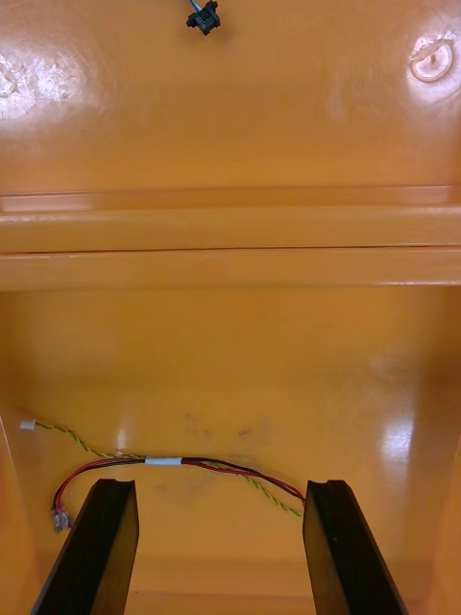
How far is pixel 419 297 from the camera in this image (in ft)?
0.693

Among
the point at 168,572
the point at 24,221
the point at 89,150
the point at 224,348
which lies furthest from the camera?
the point at 168,572

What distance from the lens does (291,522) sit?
26.6 centimetres

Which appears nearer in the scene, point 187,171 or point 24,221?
point 24,221

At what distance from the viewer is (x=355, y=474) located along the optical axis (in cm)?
25.1

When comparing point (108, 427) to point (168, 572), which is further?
point (168, 572)

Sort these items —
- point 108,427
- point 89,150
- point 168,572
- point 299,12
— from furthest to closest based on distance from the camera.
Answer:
point 168,572, point 108,427, point 89,150, point 299,12

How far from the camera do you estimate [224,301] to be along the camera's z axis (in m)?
0.215

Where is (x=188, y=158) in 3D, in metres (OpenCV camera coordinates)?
(-0.017, -0.075, 0.191)

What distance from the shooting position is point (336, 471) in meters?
0.251

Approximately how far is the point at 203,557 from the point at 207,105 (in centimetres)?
30.3

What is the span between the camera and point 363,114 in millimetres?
182

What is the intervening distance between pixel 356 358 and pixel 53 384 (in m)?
0.187

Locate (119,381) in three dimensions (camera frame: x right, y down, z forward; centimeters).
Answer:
(-6.4, 4.6, 23.5)

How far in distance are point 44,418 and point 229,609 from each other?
8.13 inches

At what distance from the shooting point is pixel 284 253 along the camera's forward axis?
0.462 ft

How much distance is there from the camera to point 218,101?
0.182 m

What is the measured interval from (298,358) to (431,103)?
147 mm

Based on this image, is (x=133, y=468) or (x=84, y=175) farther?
(x=133, y=468)

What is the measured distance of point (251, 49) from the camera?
174 mm

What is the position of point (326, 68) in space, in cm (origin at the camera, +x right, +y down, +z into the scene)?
(4.9, -11.2, 17.6)

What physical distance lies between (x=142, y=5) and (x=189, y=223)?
113mm

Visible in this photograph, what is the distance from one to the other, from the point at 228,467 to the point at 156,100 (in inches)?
8.72
